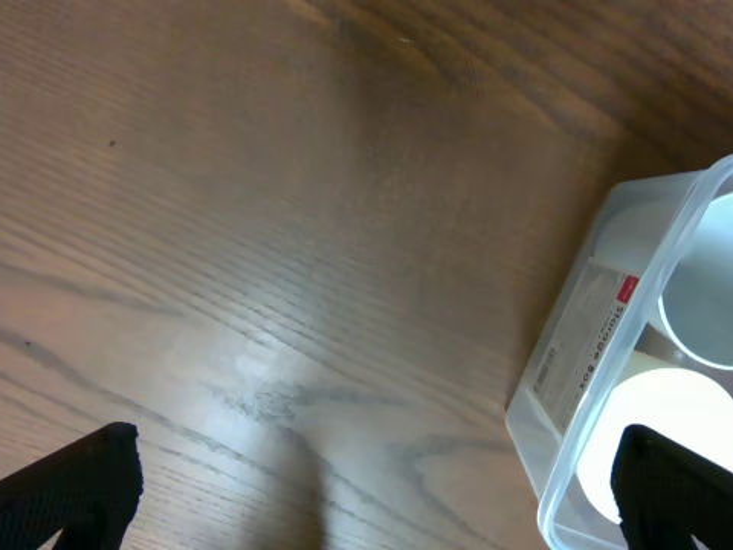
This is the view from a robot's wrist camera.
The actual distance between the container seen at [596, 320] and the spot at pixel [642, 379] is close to 38 mm.
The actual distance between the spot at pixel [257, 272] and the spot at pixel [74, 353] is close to 121 mm.
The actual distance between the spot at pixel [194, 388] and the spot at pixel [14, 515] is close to 245 mm.
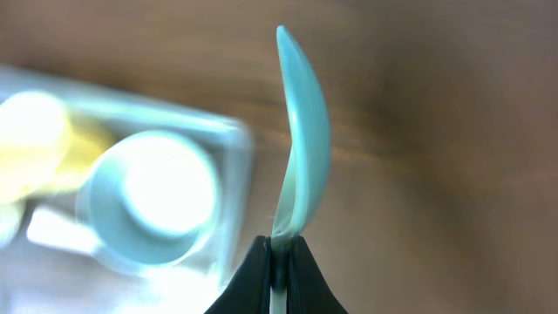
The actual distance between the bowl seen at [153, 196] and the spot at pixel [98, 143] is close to 75 mm.
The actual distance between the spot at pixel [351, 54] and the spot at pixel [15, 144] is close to 346 mm.
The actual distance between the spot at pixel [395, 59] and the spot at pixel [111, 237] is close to 357 mm.
